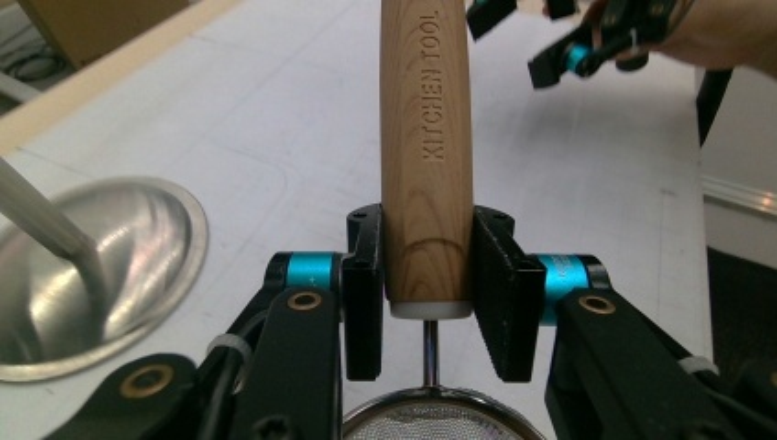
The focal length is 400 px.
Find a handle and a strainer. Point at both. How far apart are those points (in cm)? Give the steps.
Handle: at (424, 59), depth ~ 10.2 cm
Strainer: at (433, 411), depth ~ 8.8 cm
Difference across the image ~ 8.4 cm
Depth difference = 10.2 - 8.8 = 1.4 cm
Straight-line distance = sqrt(difference across the image**2 + depth difference**2) = sqrt(8.4**2 + 1.4**2) = 8.5 cm
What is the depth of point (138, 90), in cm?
37.2
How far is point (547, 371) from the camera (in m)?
0.210
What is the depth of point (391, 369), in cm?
21.0
